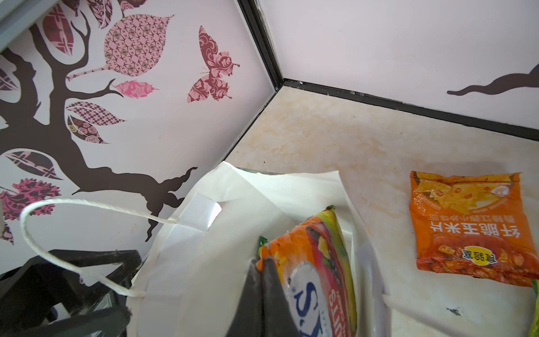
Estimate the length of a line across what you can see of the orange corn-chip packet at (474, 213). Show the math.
Real size ≈ 13.4 cm
Edges: (473, 276), (475, 177)
Size in the image = sqrt((475 - 473)^2 + (276 - 177)^2) = 99 px
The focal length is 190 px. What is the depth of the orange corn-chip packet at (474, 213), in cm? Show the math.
Depth = focal length * real size / size in the image = 190 * 13.4 / 99 = 25.7 cm
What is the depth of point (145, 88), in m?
0.434
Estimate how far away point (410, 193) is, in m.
0.342
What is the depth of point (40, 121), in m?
0.343
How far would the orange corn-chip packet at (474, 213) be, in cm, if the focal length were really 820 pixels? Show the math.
Depth = focal length * real size / size in the image = 820 * 13.4 / 99 = 111.0 cm
